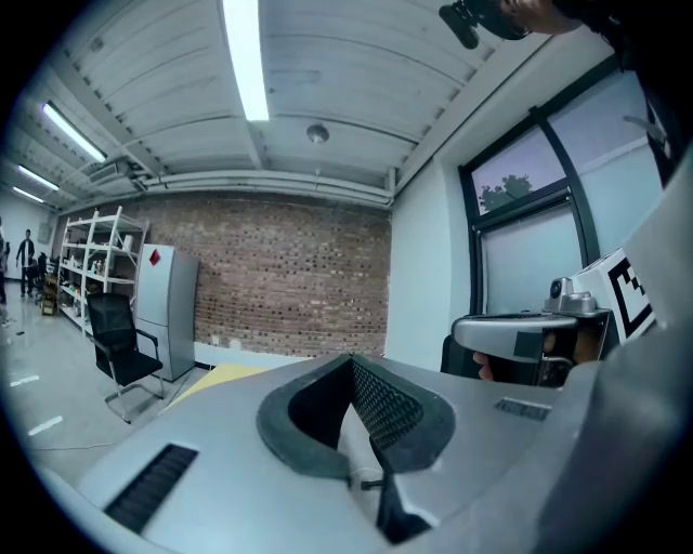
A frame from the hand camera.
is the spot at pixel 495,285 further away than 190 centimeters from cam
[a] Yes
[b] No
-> [b] No
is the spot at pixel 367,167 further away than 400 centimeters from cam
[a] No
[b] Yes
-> [a] No
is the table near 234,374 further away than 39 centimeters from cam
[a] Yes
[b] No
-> [a] Yes
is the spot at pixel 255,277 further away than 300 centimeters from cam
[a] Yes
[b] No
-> [b] No
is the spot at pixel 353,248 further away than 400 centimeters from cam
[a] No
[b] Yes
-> [a] No
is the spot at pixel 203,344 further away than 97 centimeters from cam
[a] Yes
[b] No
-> [a] Yes
